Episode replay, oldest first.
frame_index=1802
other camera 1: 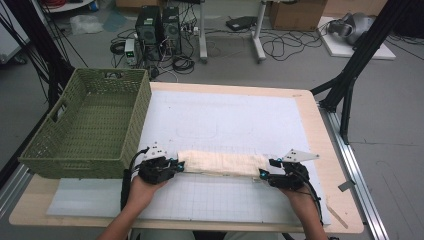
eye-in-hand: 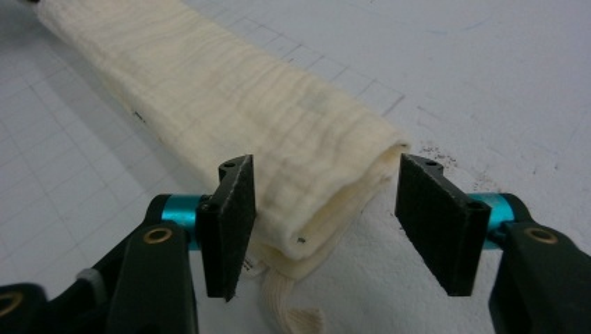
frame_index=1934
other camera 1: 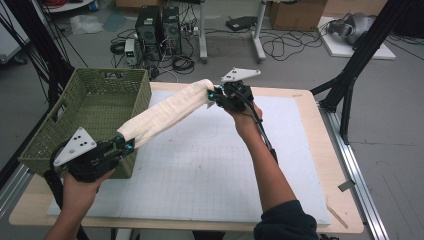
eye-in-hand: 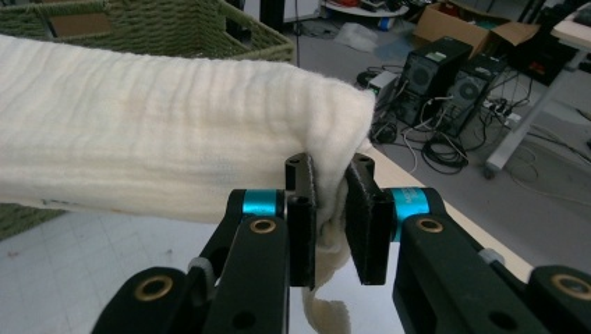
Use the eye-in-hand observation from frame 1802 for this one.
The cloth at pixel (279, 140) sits 11.4 cm from the camera.
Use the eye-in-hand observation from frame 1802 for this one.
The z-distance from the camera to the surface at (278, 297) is 11.4 cm.
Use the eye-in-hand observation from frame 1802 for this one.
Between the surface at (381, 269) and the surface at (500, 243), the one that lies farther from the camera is the surface at (381, 269).
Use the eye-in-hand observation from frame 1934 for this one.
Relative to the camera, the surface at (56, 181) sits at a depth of 12.2 cm.
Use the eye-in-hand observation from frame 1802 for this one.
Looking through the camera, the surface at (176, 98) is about 14.1 cm away.
